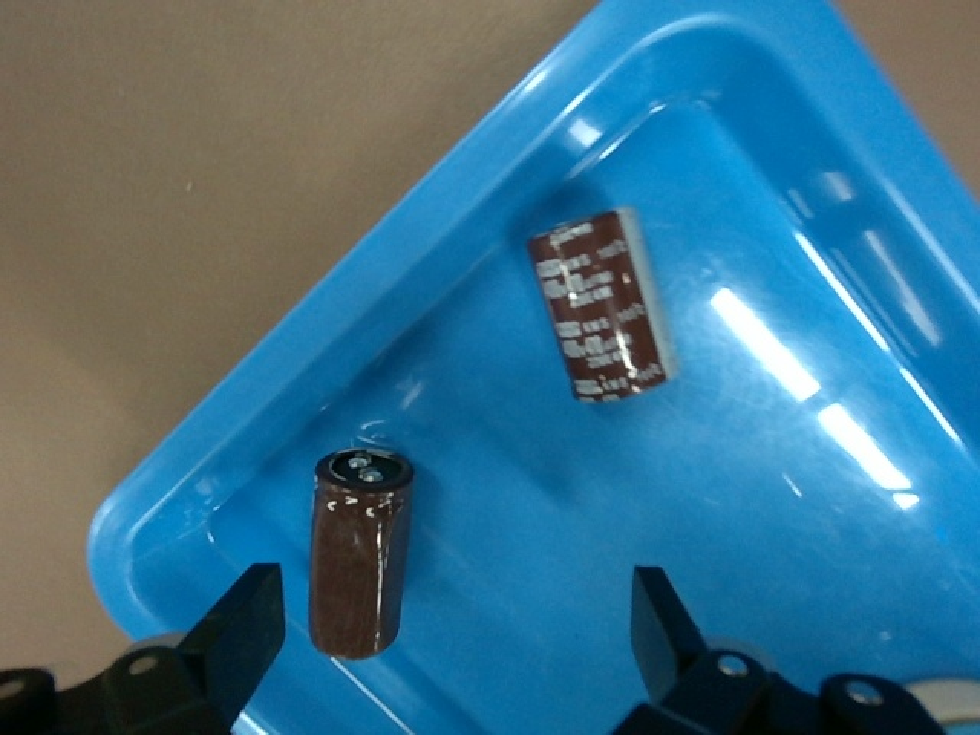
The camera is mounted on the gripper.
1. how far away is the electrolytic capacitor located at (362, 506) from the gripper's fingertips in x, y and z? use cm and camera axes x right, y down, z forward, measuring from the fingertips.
(-2.8, -2.4, 0.6)
